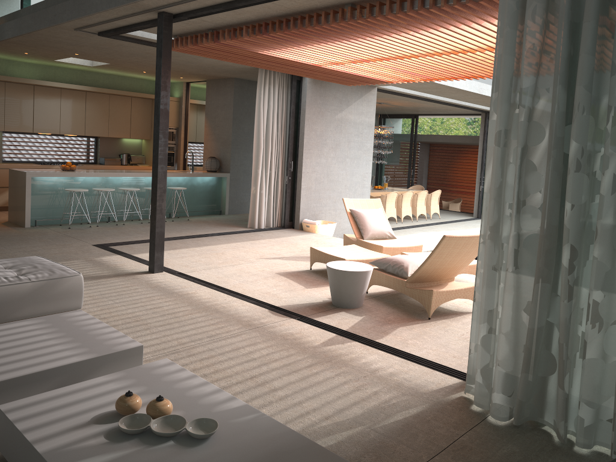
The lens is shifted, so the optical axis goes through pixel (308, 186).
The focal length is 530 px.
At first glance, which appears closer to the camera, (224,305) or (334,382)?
(334,382)

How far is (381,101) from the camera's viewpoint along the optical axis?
1491 cm

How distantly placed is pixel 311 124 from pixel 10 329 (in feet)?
23.8

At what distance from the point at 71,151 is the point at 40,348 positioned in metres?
9.51

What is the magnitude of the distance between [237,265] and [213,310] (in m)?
1.97

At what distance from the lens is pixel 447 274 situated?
17.8 feet

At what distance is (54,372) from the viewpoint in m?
2.92

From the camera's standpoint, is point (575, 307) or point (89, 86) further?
point (89, 86)

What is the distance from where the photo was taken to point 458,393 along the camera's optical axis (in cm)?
345

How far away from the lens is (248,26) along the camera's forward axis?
6382 millimetres

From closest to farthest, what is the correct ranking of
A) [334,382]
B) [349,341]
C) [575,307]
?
1. [575,307]
2. [334,382]
3. [349,341]

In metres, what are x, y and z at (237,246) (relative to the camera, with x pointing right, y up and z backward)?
(-1.07, -0.92, -8.12)

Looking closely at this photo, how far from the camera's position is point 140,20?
642cm

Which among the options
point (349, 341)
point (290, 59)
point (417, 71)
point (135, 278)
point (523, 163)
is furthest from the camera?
point (417, 71)

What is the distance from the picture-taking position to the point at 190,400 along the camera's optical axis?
2.63 metres

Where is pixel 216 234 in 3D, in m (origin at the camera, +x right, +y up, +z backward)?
(-1.54, -0.81, -8.92)

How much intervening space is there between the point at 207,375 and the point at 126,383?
2.65 feet

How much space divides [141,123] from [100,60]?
8.49 ft

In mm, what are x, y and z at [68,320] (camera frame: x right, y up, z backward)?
(-1652, -927, -3664)

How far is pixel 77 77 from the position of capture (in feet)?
38.0

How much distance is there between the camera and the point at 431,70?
771 centimetres

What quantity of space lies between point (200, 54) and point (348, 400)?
554 cm

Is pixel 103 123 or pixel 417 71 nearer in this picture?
pixel 417 71
